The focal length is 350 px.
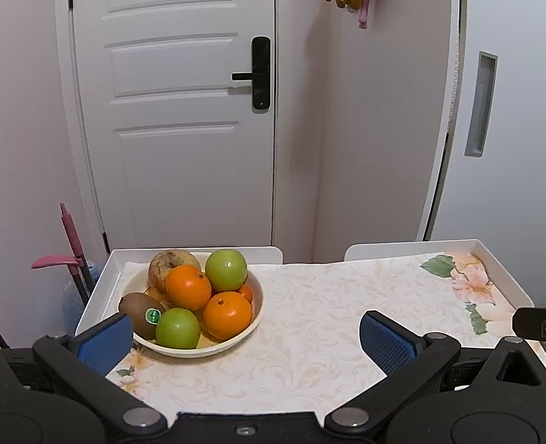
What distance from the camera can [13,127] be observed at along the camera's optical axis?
0.828 metres

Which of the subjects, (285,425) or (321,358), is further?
(321,358)

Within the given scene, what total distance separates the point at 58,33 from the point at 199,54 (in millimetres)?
570

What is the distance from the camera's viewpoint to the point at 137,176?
54.01 inches

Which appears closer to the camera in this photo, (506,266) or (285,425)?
(285,425)

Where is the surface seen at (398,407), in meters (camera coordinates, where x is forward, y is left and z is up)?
(0.063, -0.027, -0.038)

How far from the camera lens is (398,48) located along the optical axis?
26.25 inches

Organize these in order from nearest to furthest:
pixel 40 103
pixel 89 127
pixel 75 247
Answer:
pixel 75 247 → pixel 40 103 → pixel 89 127

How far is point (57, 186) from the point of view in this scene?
1.143 m

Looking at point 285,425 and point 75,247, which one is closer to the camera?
point 285,425

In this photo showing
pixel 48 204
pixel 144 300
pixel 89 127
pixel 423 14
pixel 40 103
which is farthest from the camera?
pixel 89 127

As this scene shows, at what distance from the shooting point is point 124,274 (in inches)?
20.27

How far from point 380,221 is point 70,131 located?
3.912 feet

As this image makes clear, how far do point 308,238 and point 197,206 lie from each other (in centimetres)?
52.1

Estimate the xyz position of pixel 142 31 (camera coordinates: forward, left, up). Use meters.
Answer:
(1.100, 0.463, 0.704)

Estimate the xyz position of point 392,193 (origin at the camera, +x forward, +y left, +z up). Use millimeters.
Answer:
(781, -276, 66)

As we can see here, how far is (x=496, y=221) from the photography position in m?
0.681

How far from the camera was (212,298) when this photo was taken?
1.384ft

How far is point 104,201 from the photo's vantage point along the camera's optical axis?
140.2 centimetres

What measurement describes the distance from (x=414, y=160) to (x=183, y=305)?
526mm

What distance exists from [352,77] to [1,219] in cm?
110.4

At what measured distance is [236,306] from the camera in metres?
0.411

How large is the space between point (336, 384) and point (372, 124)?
26.98 inches
